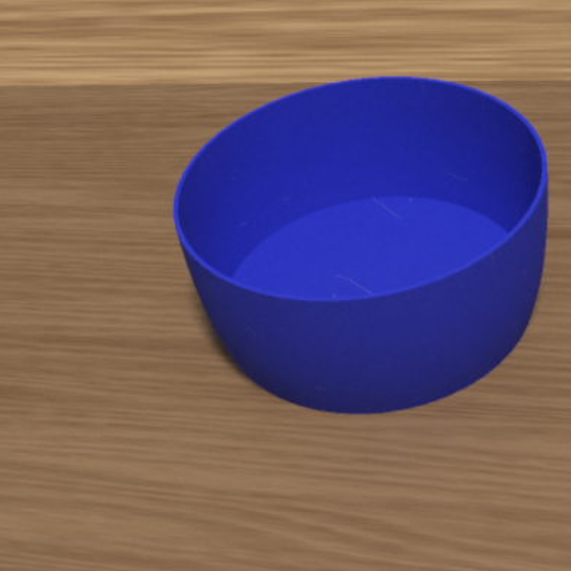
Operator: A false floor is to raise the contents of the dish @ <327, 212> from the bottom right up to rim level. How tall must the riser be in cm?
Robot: 4
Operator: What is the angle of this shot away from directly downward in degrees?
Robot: 51
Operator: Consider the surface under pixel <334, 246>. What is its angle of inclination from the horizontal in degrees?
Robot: 0
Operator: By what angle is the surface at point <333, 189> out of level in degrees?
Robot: 79
